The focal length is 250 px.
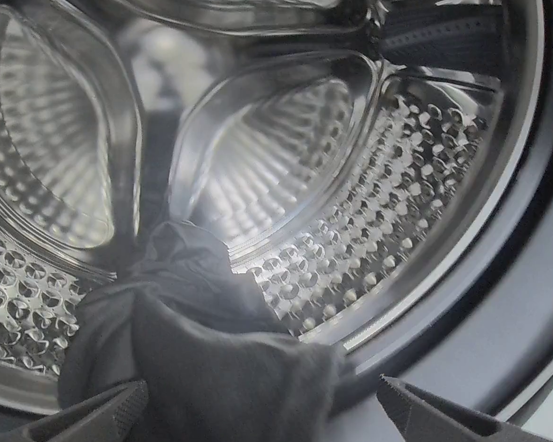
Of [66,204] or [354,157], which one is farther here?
[354,157]

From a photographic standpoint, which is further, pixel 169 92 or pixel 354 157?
pixel 354 157

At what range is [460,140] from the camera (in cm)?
21.7

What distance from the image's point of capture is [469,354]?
9.1 cm

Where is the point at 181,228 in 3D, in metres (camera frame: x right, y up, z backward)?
(-0.105, -0.007, -0.260)

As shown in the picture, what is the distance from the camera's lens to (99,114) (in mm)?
186

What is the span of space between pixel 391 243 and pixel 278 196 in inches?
6.29

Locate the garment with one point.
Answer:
(210, 427)

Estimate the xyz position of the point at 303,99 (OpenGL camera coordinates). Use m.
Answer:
(0.033, 0.144, -0.279)

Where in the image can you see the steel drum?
(41,135)

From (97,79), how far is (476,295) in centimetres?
31.3

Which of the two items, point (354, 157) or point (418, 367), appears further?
point (354, 157)

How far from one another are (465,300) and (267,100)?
24.7 centimetres

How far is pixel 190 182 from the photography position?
25.8 centimetres

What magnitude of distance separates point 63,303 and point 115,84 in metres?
0.227

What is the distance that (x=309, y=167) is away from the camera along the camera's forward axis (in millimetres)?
341

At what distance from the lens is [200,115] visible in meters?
0.222

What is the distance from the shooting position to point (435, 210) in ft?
0.755

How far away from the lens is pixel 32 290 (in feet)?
0.569
